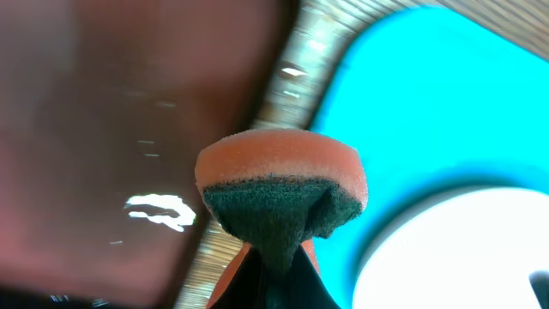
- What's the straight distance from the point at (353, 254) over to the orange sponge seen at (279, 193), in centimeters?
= 16.8
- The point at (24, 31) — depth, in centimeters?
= 14.0
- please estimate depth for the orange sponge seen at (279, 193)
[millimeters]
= 89
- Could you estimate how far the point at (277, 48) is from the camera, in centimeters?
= 15.8
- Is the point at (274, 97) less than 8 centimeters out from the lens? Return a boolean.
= False
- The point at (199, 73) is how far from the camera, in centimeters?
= 15.8
